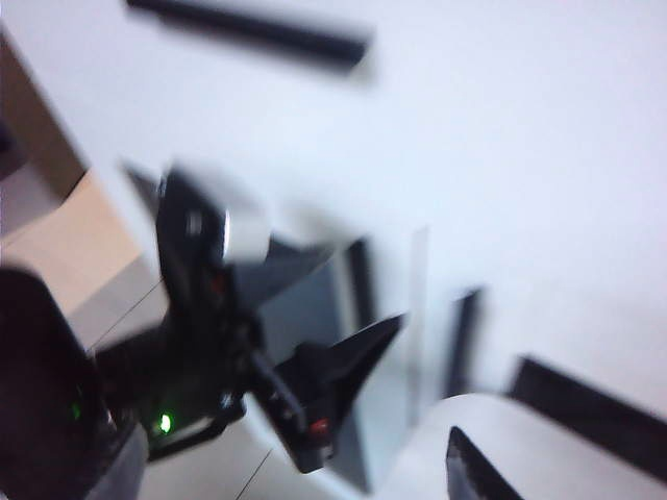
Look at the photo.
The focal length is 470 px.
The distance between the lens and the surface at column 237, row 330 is 25.5cm.
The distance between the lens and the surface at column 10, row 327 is 18.1cm.
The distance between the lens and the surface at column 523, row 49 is 16.3cm.
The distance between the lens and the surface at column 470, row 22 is 16.8cm.
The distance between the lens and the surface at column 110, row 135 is 41.7cm.
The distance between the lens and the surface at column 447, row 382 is 33.1cm.
